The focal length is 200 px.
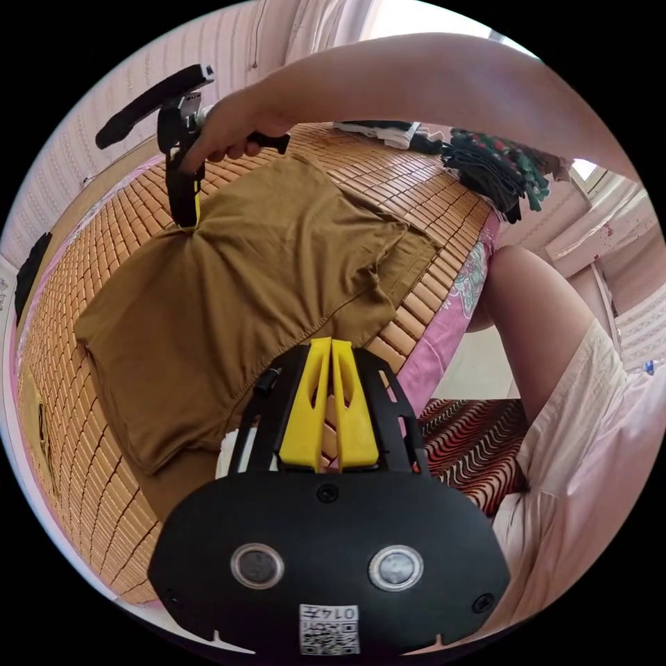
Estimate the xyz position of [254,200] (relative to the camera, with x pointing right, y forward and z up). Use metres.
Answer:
(-0.120, 0.233, 0.208)

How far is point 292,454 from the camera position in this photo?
0.060 metres

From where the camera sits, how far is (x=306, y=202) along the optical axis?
246mm

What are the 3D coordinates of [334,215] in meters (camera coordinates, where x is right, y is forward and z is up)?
(-0.001, 0.240, 0.173)

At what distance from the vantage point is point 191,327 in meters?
0.171

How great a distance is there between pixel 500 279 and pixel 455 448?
345mm

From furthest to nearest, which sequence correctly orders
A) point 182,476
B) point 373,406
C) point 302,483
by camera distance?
point 182,476 → point 373,406 → point 302,483

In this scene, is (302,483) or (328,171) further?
(328,171)

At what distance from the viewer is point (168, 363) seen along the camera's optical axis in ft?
0.522

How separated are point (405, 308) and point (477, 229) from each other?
0.318 m

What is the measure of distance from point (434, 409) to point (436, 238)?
0.446 meters

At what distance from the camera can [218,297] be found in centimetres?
18.5

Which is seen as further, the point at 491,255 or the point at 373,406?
the point at 491,255

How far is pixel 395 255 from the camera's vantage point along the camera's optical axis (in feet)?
0.776

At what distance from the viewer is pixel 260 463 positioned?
0.056 metres

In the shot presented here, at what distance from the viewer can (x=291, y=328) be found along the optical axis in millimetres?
190

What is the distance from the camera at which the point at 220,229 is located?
0.660 ft

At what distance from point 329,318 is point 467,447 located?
0.335 meters

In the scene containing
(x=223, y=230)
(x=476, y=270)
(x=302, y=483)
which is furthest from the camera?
(x=476, y=270)

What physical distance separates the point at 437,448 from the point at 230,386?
15.22 inches

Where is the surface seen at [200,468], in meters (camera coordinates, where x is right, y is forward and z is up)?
(-0.132, 0.138, -0.125)

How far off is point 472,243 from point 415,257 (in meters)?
0.174

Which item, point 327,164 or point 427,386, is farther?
point 327,164
